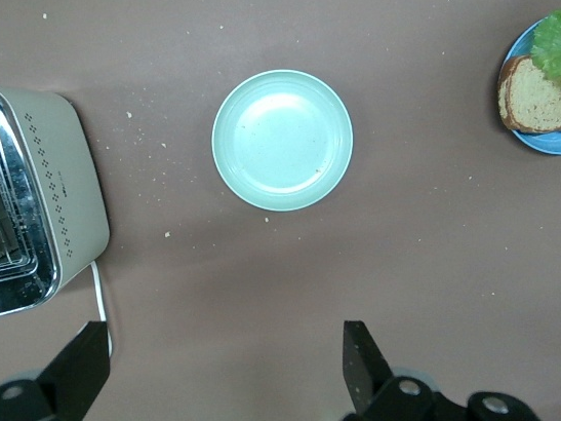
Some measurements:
Splitting the image down the middle and listing items per half, on which half's list, left or right, does the toaster appear?
Left.

Does hugging the right side of the frame give more or less clearance from the toaster than hugging the left side?
More.

